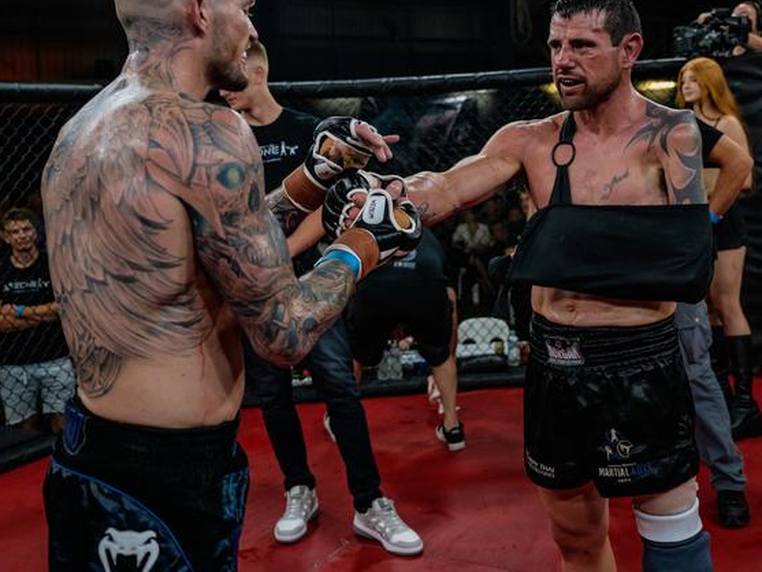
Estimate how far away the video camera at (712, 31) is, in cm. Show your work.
Endpoints: (674, 32), (750, 32)
Actual span ≈ 37.5 cm
Span in the image = 750 − 674 = 76 px
Focal length ≈ 790 px
Depth = focal length × actual span ÷ span in the image = 790 × 37.5 ÷ 76 = 389.8 cm
